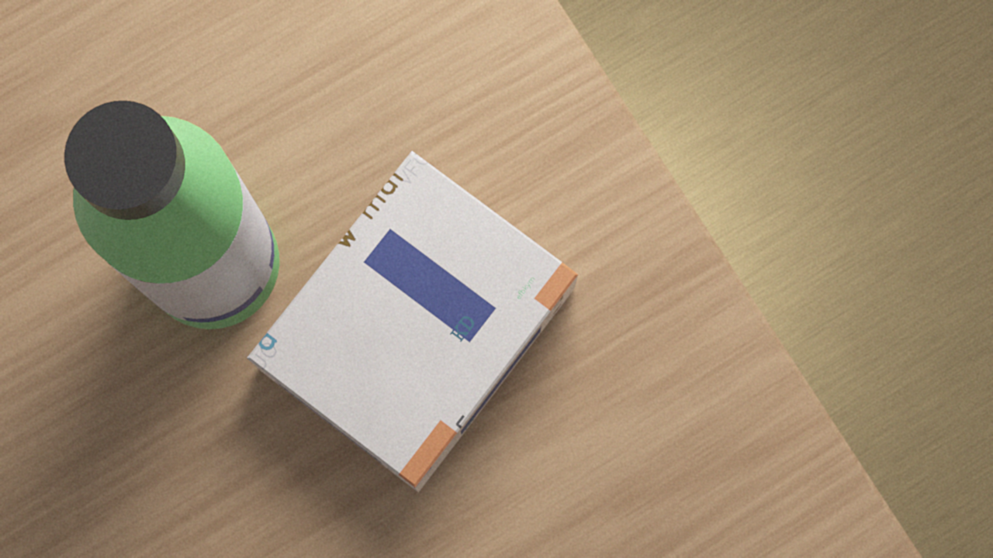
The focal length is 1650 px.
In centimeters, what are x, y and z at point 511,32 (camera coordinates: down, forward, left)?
(-9.0, 60.1, -0.5)

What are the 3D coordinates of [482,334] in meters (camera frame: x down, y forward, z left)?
(0.019, 0.553, 0.005)

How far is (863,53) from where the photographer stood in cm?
142.4

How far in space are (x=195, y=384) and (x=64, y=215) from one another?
0.078 meters

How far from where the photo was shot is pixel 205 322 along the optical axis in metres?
0.567

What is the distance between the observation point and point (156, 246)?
468 mm

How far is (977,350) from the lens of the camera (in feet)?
4.515

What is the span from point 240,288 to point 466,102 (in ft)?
0.371

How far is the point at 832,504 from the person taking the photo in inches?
22.44

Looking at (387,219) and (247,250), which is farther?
(387,219)

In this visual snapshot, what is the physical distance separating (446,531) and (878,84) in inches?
37.49

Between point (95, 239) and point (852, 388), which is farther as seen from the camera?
point (852, 388)

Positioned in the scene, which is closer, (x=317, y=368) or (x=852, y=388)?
(x=317, y=368)

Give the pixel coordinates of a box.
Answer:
(414, 320)

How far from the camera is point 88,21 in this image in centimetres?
60.2

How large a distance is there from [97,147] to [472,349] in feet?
0.525

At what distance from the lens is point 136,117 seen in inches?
17.40

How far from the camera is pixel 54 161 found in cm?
59.2
